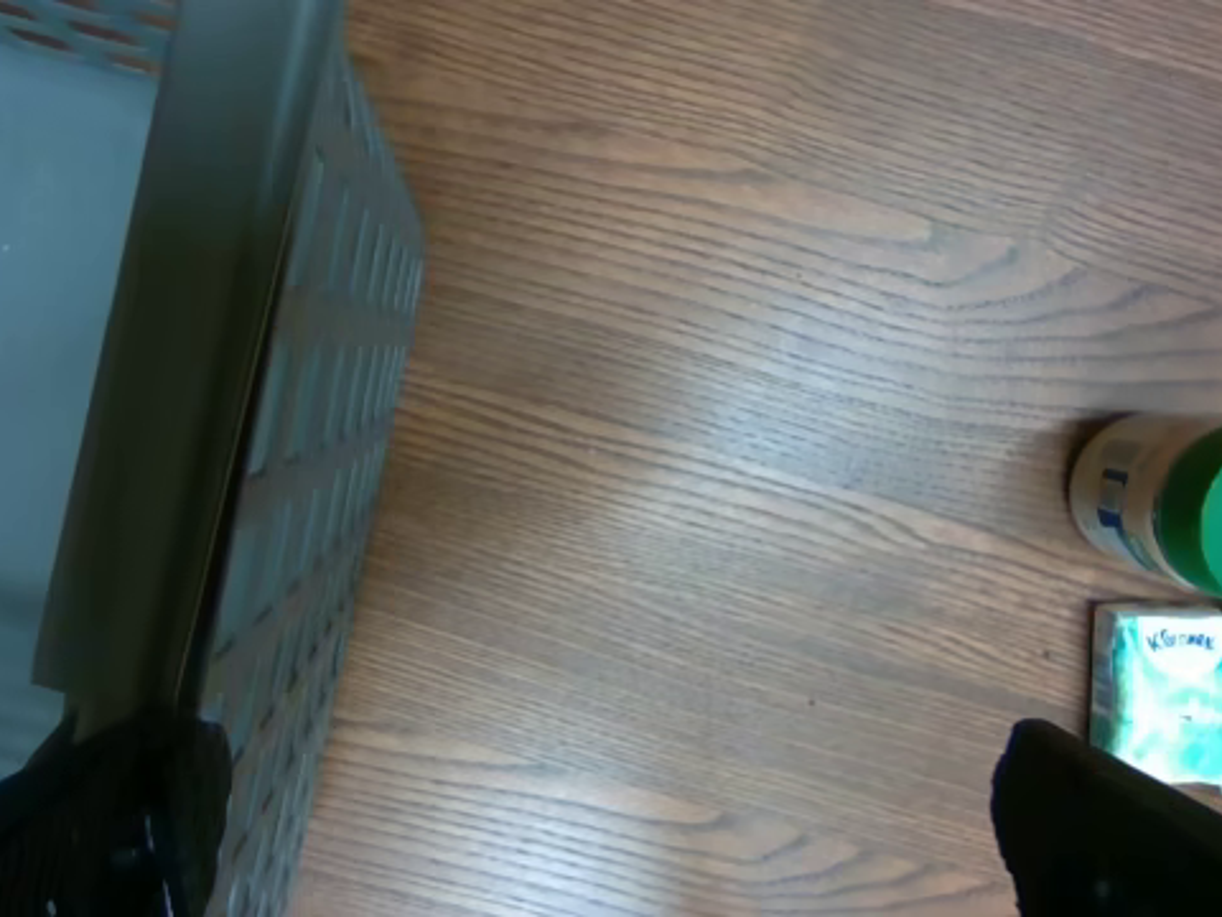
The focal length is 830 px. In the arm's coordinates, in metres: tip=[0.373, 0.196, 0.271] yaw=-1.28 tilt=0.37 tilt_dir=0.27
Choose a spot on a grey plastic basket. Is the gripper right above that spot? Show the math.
Grey plastic basket: at (171, 304)
Where the gripper would land: (595, 481)
Error right in the image: about -0.050 m
Error up in the image: about 0.052 m
Image right, in the arm's axes = (cos(yaw), sin(yaw)) = (cos(-1.28), sin(-1.28)) = (0.287, -0.958)
Image up, in the arm's axes = (-sin(yaw), cos(yaw)) = (0.958, 0.287)
Move = error right * image right + error up * image up = -0.050 * (0.287, -0.958) + 0.052 * (0.958, 0.287) = (0.035, 0.063) m
New position = tip + move = (0.373, 0.196) + (0.035, 0.063) = (0.408, 0.259) m
Length of the move = sqrt(0.035^2 + 0.063^2) = 0.072 m
Lined up (within 0.02 m)? 0.072 >= 0.02, so no
